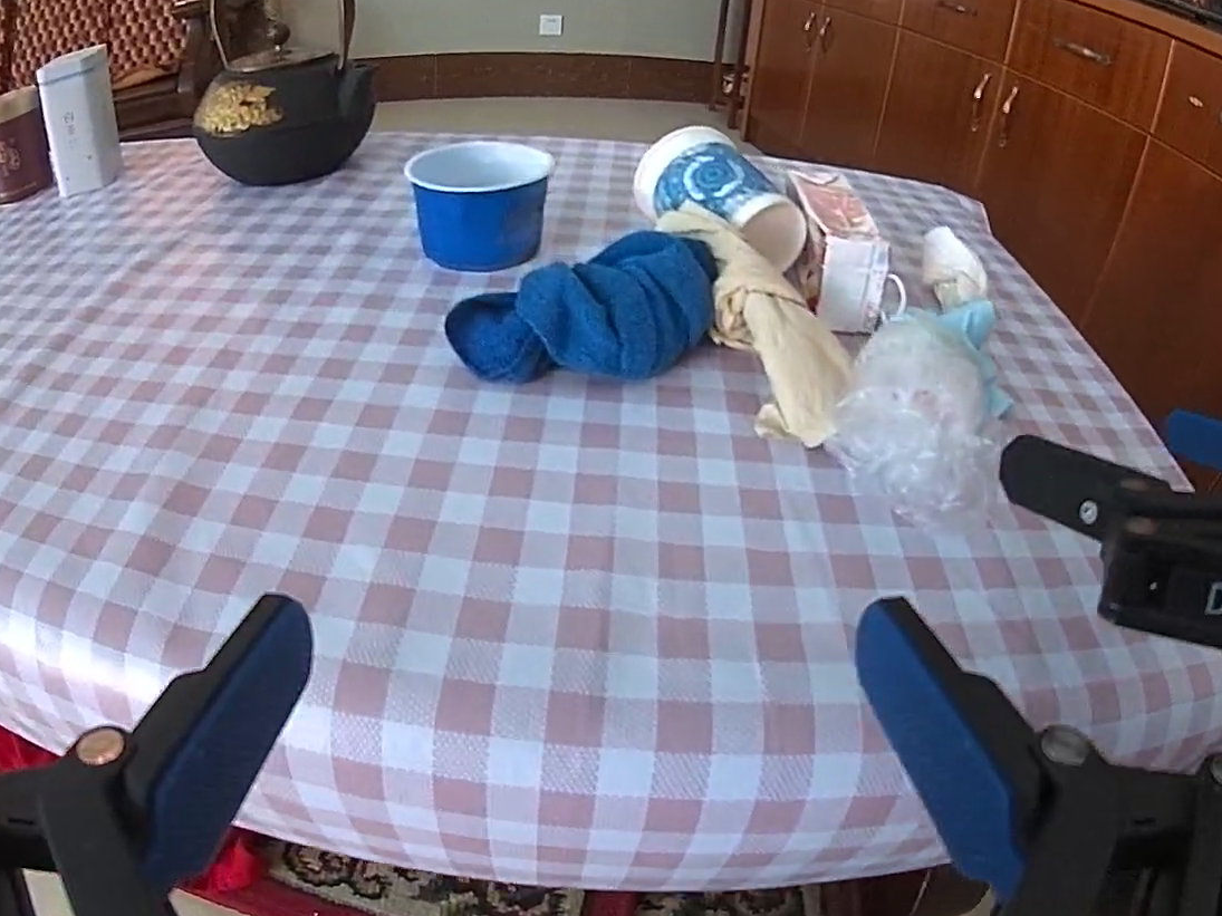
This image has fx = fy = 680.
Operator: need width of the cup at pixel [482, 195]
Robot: It measures about 6.8 cm.
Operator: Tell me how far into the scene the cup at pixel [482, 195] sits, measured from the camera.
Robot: Estimated at 32.6 cm.
